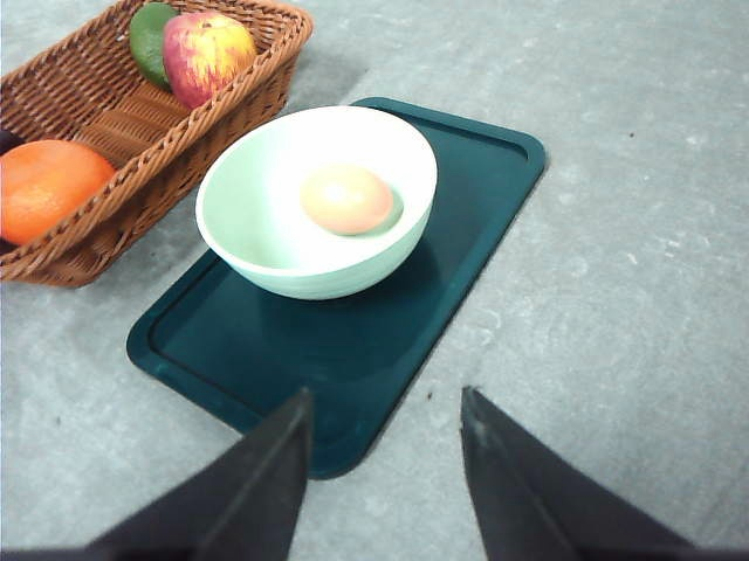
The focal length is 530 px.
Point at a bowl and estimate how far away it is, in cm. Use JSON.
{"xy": [253, 221], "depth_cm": 32.8}
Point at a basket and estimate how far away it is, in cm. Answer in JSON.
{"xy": [82, 92], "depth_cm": 44.0}
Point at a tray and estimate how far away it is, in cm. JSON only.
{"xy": [235, 345], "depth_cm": 30.7}
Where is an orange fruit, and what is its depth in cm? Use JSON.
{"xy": [50, 175], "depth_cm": 31.7}
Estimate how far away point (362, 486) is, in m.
0.254
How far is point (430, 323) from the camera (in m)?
0.294
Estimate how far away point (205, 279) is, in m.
0.340
